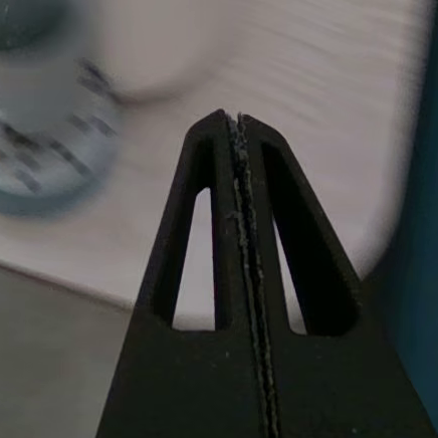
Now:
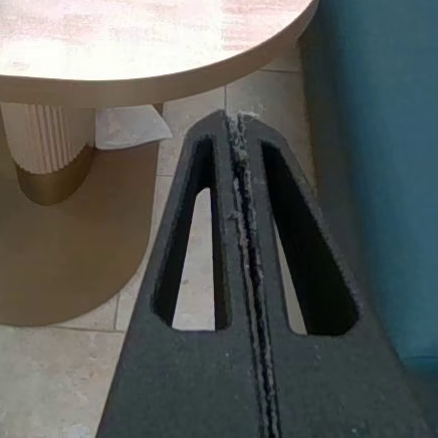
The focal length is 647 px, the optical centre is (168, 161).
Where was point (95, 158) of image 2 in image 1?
hidden
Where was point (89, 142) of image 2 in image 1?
hidden
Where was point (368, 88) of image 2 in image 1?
[424, 193]
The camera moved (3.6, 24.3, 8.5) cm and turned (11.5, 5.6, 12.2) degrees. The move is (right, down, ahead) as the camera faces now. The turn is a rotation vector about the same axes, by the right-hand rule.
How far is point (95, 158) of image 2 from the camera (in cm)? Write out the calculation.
Same point in image 1: hidden, so can't triangulate
Depth ≈ 125.4 cm
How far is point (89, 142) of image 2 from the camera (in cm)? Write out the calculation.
Same point in image 1: hidden, so can't triangulate
Depth ≈ 120.0 cm
